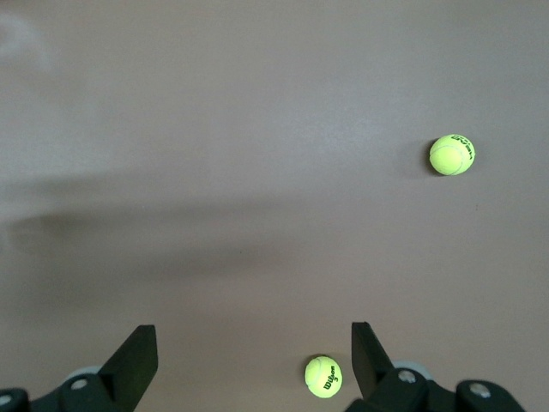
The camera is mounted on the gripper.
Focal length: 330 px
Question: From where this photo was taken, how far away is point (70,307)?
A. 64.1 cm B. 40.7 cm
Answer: A. 64.1 cm

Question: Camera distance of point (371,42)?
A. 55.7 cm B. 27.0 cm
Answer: A. 55.7 cm

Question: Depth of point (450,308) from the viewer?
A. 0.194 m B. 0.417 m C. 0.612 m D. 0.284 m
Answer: C. 0.612 m

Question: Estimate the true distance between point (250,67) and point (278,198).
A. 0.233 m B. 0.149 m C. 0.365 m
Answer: A. 0.233 m

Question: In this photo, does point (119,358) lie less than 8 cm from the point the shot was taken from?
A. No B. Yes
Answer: A. No

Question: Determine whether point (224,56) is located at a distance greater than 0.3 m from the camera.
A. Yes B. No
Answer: A. Yes

